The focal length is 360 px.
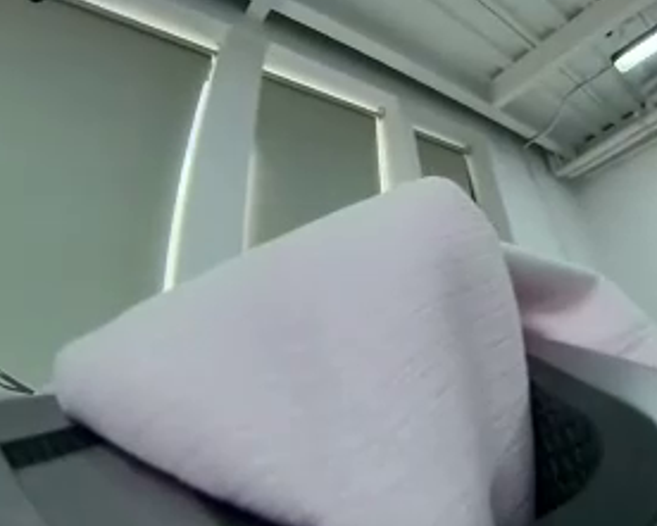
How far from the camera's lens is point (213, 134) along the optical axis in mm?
1405

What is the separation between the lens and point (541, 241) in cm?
231.4

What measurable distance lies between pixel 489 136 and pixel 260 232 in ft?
6.301

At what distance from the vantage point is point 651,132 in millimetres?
2079

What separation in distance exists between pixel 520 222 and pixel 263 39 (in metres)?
1.989

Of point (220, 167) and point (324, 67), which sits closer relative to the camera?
point (220, 167)

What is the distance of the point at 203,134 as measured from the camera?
1388 millimetres

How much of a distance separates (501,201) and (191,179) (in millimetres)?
1885

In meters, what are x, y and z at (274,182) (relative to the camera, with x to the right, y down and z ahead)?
(-0.247, -0.350, 1.637)

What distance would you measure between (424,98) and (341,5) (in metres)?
0.826

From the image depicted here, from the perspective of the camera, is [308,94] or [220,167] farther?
[308,94]

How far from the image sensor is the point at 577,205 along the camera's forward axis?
2.893 meters

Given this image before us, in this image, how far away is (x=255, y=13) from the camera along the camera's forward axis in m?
1.556

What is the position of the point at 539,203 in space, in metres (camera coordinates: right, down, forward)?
(1.642, -0.411, 2.500)

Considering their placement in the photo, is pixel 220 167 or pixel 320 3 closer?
pixel 220 167

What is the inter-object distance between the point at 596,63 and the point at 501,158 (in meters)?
1.075

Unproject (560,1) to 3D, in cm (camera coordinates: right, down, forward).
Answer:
(132.2, -153.7, 145.2)

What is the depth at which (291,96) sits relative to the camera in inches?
71.18

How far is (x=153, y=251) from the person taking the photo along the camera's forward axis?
135.3 centimetres

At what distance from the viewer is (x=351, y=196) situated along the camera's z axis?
6.039ft

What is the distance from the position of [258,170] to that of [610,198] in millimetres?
3044
